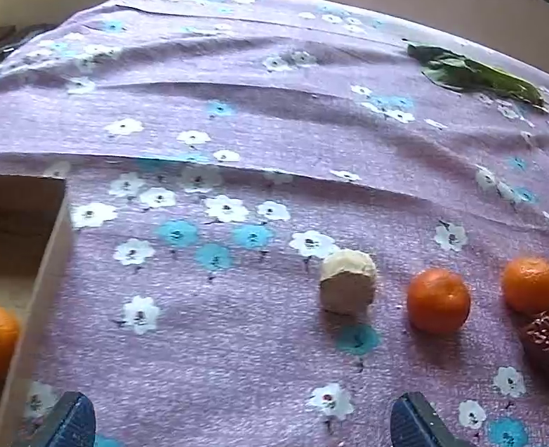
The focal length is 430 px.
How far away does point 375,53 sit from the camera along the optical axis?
47.2 centimetres

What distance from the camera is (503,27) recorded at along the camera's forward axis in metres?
1.094

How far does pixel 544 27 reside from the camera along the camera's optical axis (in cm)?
106.0

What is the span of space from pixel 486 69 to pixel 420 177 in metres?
0.275

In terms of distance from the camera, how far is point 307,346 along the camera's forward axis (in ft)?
0.651

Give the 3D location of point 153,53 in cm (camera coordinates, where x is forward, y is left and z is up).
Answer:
(39.4, 11.6, 17.1)

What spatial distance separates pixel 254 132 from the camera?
1.053ft

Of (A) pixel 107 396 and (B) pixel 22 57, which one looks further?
(B) pixel 22 57

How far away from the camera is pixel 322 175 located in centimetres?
28.7

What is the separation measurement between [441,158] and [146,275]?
235mm

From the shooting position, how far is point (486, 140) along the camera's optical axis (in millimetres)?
364

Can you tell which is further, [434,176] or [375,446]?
[434,176]

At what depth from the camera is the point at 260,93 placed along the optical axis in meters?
0.350

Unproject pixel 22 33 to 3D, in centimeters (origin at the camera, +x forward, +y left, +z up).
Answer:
(118.9, 83.3, 68.0)

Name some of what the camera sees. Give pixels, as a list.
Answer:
- cardboard tray (49, 291)

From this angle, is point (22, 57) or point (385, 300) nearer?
point (385, 300)

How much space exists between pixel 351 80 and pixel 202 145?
19.3cm

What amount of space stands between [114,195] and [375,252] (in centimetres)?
16.2
